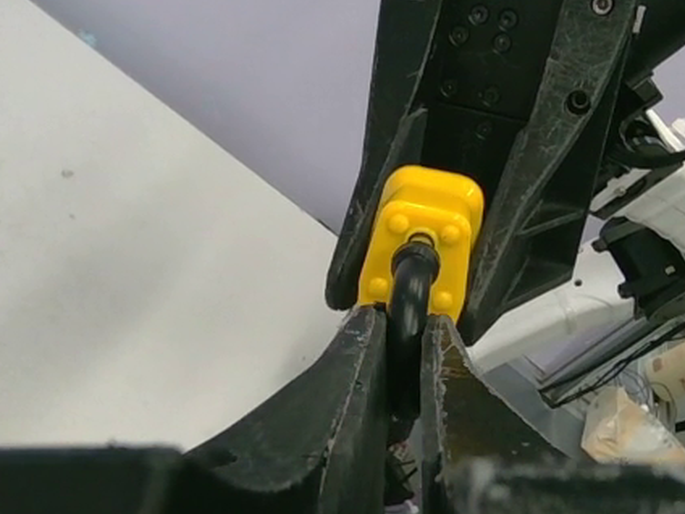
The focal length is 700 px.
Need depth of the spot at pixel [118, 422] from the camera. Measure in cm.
59.9 centimetres
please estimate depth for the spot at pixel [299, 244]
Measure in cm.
83.8 centimetres
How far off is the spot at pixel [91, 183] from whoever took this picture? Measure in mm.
730 millimetres
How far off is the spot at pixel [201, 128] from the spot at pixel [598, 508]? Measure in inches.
36.7 inches
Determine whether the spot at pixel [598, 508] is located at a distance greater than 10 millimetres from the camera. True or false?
true
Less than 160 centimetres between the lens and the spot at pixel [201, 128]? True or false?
true
